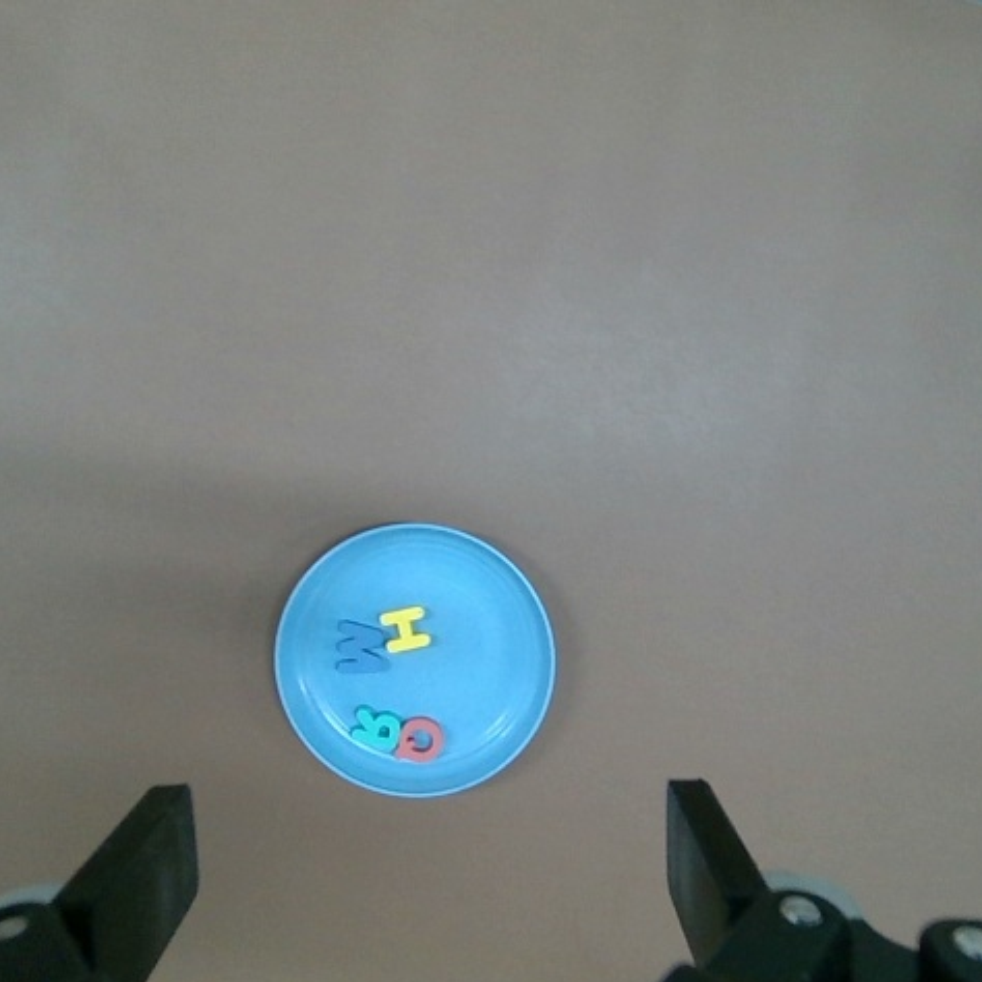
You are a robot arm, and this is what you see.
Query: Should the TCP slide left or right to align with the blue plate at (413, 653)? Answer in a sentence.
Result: For the blue plate at (413, 653), it's left.
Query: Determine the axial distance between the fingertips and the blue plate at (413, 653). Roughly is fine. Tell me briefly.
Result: About 0.41m.
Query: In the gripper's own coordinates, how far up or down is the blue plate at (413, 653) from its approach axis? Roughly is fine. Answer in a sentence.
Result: Move 0.10m down.
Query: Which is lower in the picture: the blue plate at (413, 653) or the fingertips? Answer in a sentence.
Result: The fingertips are lower in the picture.
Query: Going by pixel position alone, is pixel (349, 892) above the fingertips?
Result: No.
